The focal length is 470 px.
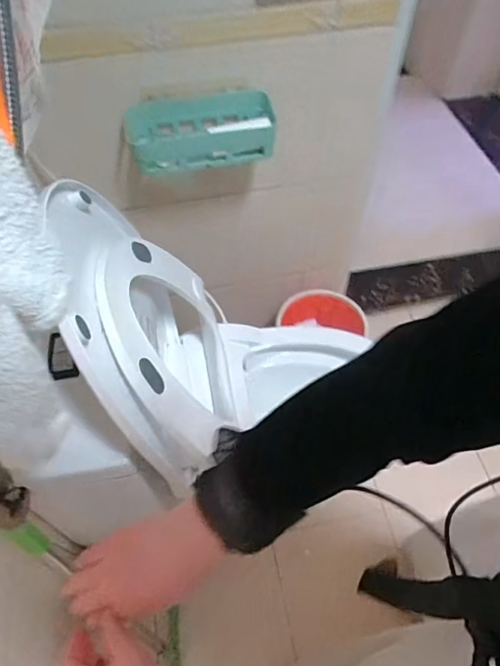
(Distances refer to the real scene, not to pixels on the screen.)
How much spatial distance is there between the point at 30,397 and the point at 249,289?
3.364 feet

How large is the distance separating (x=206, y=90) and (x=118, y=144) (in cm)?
18.7

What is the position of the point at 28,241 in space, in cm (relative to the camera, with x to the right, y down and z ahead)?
(-11.5, -4.7, 24.2)

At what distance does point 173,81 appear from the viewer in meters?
0.79

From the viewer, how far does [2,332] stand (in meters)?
0.23

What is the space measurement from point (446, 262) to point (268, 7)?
1.20 metres

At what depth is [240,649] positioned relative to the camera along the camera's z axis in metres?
1.07

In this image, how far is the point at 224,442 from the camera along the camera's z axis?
1.280 ft

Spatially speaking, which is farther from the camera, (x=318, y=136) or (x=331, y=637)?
(x=318, y=136)

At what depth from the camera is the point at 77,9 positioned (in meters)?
0.68

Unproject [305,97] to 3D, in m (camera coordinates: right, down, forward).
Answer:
(0.115, -0.492, 0.970)

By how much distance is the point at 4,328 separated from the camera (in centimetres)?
22.8

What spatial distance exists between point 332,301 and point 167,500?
759mm

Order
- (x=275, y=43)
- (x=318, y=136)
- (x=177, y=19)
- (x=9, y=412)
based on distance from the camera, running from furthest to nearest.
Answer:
1. (x=318, y=136)
2. (x=275, y=43)
3. (x=177, y=19)
4. (x=9, y=412)

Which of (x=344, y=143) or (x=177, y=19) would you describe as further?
(x=344, y=143)

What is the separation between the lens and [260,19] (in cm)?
72.6

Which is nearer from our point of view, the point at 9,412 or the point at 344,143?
the point at 9,412

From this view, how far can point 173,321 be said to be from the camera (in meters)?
0.93

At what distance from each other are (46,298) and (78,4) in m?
0.64

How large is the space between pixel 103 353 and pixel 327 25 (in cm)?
64.1

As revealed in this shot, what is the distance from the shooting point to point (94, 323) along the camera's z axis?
53.7 centimetres

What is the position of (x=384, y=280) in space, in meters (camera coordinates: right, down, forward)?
(0.466, -0.184, 1.620)

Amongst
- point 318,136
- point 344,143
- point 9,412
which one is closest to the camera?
point 9,412
